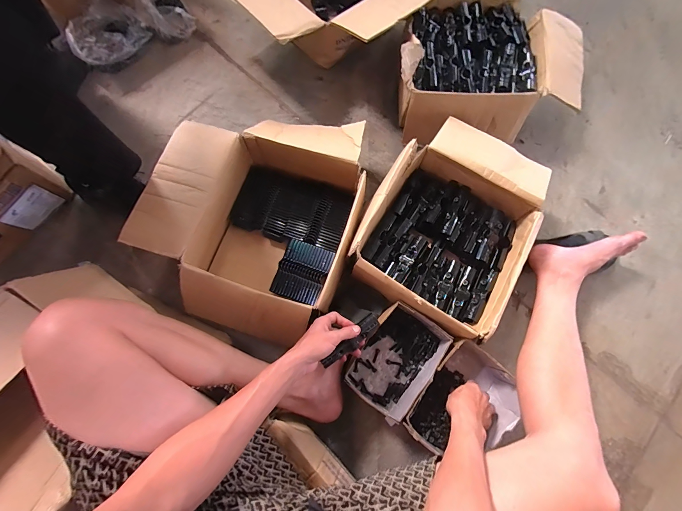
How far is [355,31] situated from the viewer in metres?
0.702

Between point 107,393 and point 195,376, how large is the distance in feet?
0.351

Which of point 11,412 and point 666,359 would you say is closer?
point 11,412

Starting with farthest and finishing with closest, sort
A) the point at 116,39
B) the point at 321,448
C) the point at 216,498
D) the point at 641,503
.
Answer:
the point at 116,39 → the point at 641,503 → the point at 321,448 → the point at 216,498

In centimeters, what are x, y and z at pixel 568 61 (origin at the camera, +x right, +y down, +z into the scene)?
(56.0, -47.8, 75.1)

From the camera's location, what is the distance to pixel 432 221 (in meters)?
0.693

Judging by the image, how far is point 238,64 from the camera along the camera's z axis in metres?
0.882

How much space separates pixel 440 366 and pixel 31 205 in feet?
3.027

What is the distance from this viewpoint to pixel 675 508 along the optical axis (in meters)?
0.609

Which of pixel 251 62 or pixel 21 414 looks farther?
pixel 251 62

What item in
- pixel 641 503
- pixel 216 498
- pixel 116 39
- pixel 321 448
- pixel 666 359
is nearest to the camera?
pixel 216 498

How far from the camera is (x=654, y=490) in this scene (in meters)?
0.621

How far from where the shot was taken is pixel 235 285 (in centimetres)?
58.8

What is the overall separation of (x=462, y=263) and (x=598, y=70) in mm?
770

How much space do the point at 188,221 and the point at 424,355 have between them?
1.847 ft

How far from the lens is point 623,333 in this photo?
2.271 feet

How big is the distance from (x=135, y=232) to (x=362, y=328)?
468mm

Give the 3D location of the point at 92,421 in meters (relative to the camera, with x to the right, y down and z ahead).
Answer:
(-0.293, 0.197, 0.361)

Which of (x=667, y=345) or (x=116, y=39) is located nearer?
(x=667, y=345)

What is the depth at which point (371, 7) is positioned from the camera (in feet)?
2.428

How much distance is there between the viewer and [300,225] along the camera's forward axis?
2.343 feet

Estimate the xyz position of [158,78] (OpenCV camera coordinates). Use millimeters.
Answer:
(-525, -510, 879)

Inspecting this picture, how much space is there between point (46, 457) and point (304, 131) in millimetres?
716
